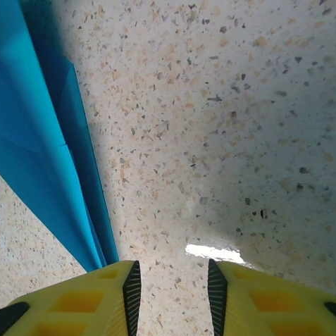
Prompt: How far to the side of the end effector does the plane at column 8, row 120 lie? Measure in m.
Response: That's 0.092 meters left.

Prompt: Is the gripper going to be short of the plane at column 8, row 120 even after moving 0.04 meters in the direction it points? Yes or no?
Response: Yes.

